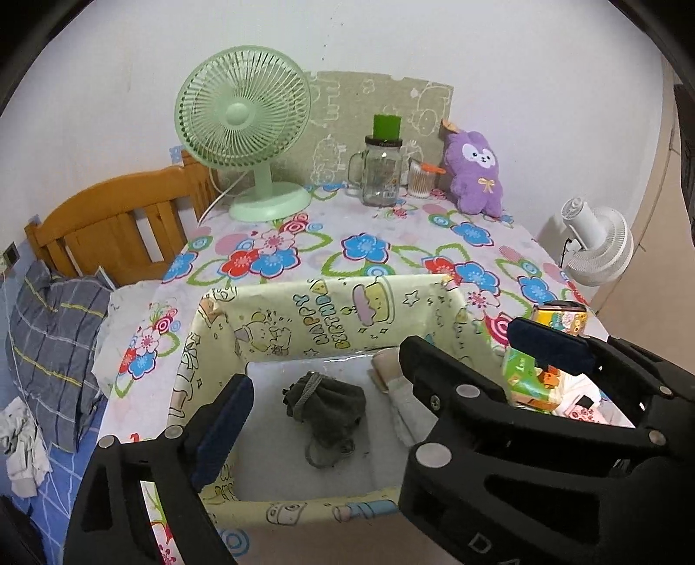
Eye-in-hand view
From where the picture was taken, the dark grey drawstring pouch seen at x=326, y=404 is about 181 millimeters away.
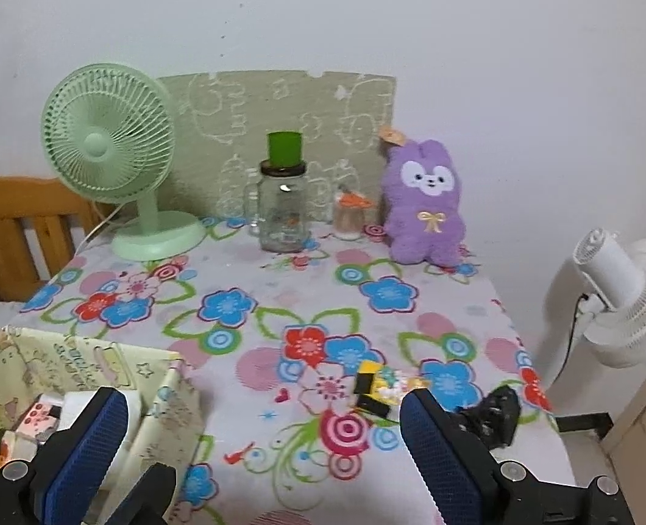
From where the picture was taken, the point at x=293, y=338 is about 424 millimeters away.
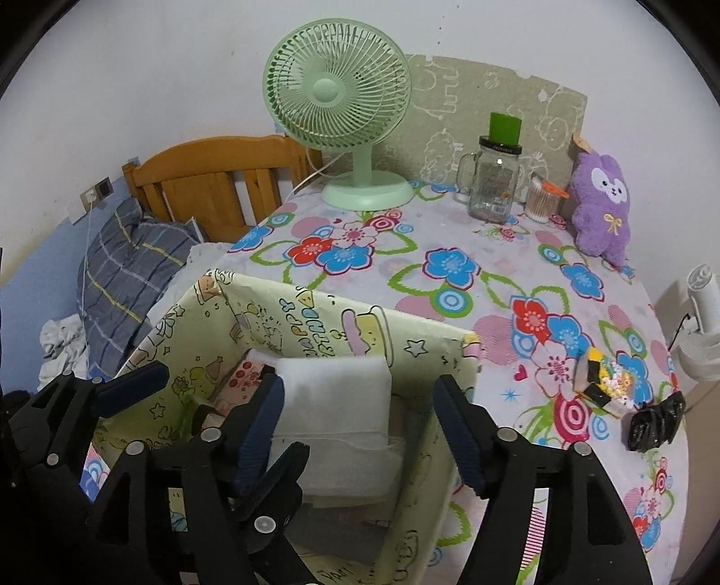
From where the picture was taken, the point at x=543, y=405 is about 199 millimeters away.
